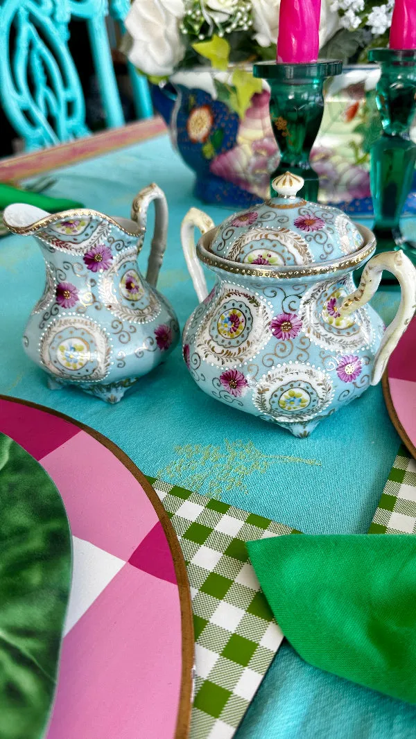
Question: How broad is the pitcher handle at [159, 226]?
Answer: That'd be about 2.7 cm.

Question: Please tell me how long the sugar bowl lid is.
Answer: My estimate is 9.2 cm.

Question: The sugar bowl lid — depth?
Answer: 50.5 cm, roughly.

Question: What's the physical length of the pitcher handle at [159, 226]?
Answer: 7.5 cm.

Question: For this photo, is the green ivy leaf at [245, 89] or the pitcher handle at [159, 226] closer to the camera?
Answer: Pretty sure it's the pitcher handle.

